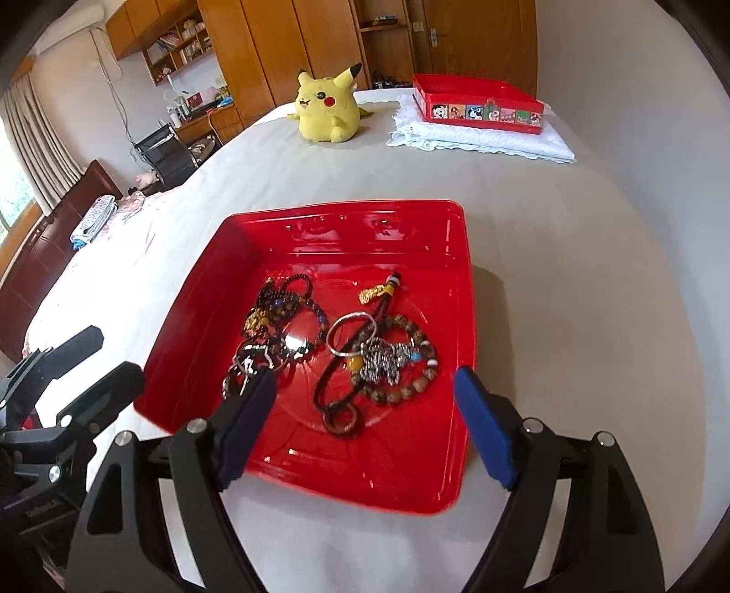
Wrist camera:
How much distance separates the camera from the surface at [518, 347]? 208 mm
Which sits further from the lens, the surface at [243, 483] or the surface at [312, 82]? the surface at [312, 82]
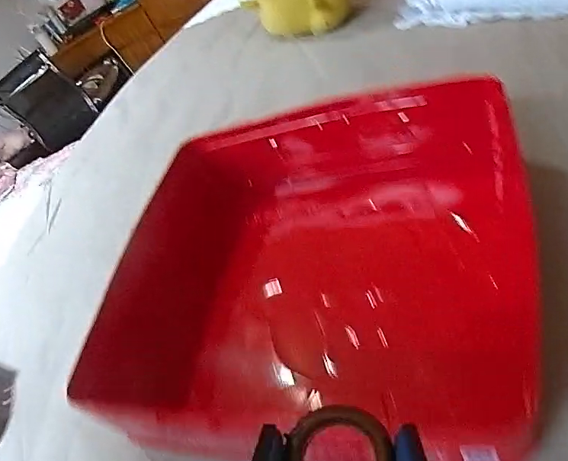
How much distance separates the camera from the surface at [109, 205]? 521 mm
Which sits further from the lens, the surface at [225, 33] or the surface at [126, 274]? the surface at [225, 33]
